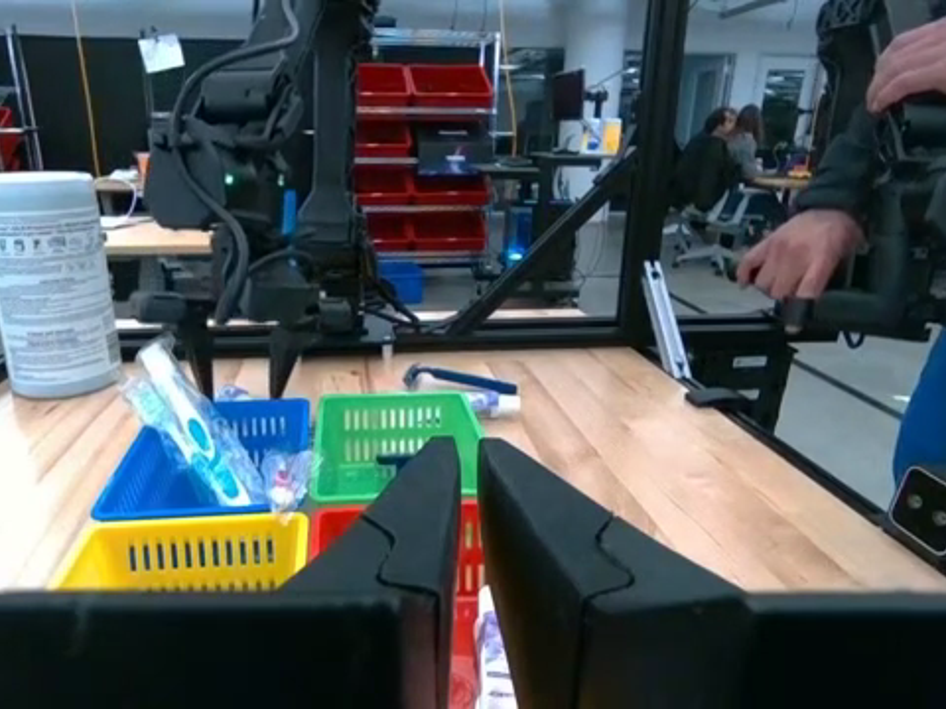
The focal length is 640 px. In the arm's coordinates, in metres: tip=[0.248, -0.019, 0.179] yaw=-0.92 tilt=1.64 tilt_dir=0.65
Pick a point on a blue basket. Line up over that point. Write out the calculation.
Blue basket: at (150, 491)
Going straight down, the gripper lands: below the picture
Gap right in the picture ≈ -0.168 m
Gap up in the picture ≈ 0.252 m
Picture right, in the arm's axes = (cos(yaw), sin(yaw)) = (cos(-0.92), sin(-0.92)) = (0.606, -0.796)
Picture up, in the arm's axes = (-sin(yaw), cos(yaw)) = (0.796, 0.606)
Move = gap right × picture right + gap up × picture up = -0.168 × (0.606, -0.796) + 0.252 × (0.796, 0.606) = (0.099, 0.286) m
New position = tip + move = (0.248, -0.019) + (0.099, 0.286) = (0.347, 0.267) m
Length of the move = √(0.099² + 0.286²) = 0.303 m
Lined up already (within 0.02 m)? 0.303 ≥ 0.02, so no
